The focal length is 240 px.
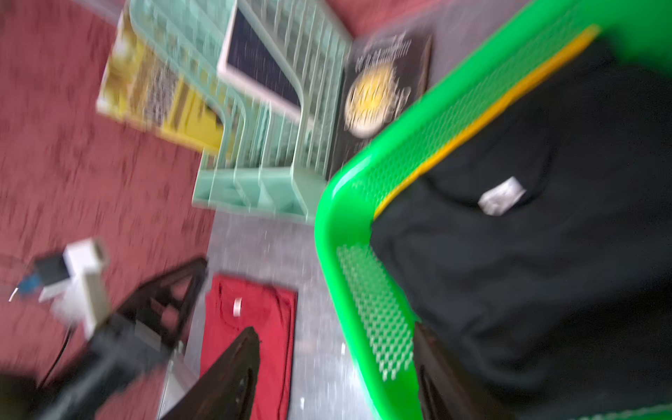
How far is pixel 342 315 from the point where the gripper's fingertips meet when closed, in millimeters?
166

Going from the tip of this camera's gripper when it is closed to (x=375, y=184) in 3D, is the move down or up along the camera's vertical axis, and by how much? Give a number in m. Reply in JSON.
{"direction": "up", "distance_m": 0.076}

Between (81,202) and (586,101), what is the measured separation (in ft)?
2.72

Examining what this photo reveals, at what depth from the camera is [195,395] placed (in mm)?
63

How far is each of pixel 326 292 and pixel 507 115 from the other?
1.058ft

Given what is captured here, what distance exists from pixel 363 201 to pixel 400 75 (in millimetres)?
192

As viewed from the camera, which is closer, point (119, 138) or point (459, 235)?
point (459, 235)

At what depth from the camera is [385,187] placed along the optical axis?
0.982 ft

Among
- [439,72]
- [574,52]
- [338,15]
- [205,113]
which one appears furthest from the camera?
[205,113]

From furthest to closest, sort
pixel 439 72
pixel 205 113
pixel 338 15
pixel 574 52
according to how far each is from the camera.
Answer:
pixel 205 113 > pixel 338 15 > pixel 439 72 > pixel 574 52

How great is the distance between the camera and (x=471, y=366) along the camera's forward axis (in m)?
0.22

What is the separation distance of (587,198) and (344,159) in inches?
11.10

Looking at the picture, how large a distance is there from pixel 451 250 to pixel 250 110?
472 millimetres

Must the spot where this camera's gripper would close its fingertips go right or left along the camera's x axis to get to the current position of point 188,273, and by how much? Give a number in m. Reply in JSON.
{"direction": "left", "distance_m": 0.158}

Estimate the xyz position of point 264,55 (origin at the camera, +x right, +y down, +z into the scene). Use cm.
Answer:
(-10.6, -22.0, 36.8)

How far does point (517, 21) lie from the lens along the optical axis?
0.20 metres

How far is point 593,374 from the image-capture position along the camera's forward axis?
158 mm

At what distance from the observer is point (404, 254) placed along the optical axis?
0.894 ft

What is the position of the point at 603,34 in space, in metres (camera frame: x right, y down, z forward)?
(0.238, -0.140, 0.205)

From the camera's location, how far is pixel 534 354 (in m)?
0.19

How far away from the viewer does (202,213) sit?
708mm

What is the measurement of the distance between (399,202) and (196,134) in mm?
462

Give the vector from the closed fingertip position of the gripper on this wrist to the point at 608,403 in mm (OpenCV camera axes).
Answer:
(176, 66, 55)

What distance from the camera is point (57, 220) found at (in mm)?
487

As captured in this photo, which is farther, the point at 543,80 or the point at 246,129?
the point at 246,129

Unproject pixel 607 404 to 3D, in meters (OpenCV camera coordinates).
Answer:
(0.176, 0.117, 0.150)

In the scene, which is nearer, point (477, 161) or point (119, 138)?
point (477, 161)
